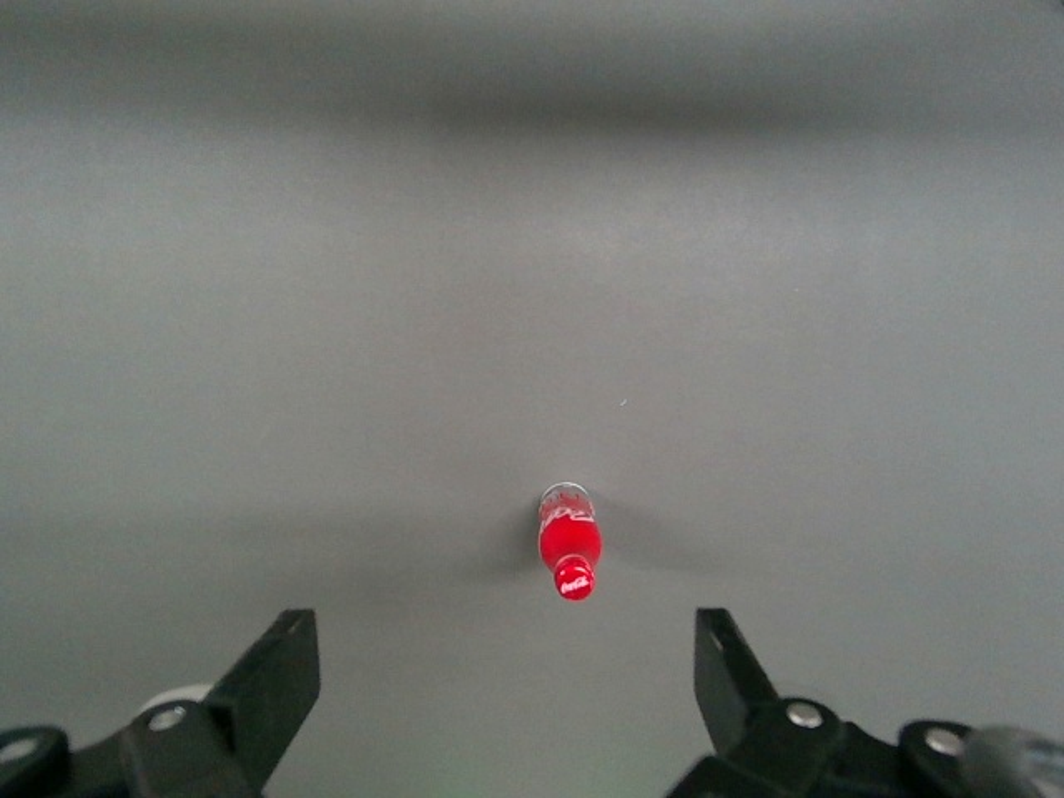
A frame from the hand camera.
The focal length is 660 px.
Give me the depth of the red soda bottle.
The camera is 55.0 centimeters from the red soda bottle.
